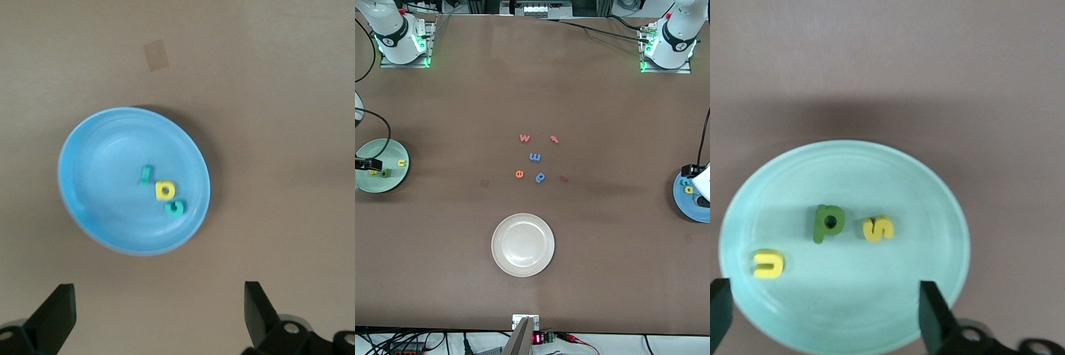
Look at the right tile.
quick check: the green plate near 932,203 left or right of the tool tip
Right, as far as I can tell.
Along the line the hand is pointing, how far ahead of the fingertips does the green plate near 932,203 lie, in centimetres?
Roughly 9.5 centimetres ahead of the tips.
